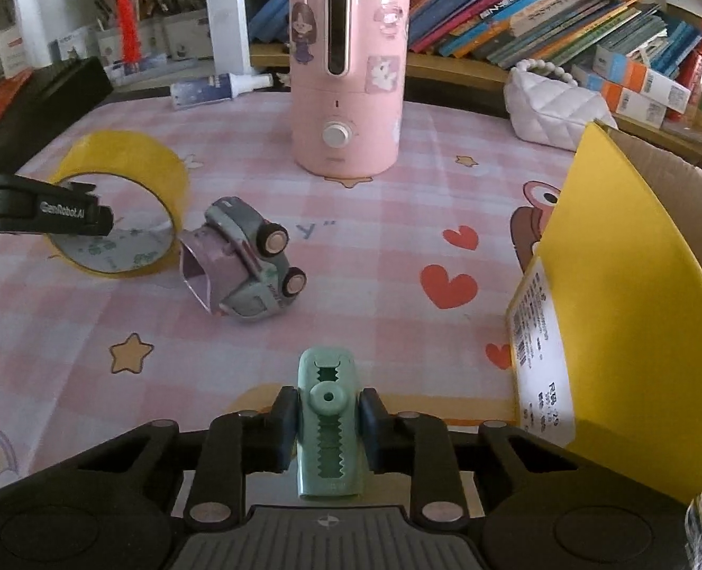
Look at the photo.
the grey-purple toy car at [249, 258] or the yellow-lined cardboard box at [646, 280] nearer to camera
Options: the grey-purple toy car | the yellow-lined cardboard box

the yellow-lined cardboard box

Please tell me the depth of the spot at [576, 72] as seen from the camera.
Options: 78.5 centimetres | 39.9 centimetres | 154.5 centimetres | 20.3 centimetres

39.9 centimetres

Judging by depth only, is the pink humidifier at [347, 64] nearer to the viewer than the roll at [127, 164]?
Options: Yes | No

No

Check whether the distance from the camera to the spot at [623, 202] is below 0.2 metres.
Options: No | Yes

Yes

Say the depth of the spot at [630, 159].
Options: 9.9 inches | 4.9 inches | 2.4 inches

4.9 inches

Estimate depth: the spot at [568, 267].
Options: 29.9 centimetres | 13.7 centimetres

13.7 centimetres

